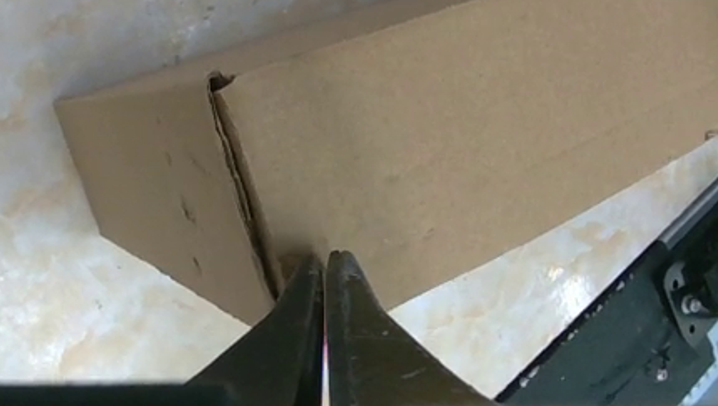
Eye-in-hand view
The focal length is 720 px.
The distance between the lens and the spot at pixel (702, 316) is 53 centimetres.
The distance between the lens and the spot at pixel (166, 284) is 32 centimetres.
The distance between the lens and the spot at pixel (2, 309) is 29 centimetres.
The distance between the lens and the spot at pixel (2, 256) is 29 centimetres.
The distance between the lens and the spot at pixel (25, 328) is 29 centimetres.
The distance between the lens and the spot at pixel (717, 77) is 22 centimetres.
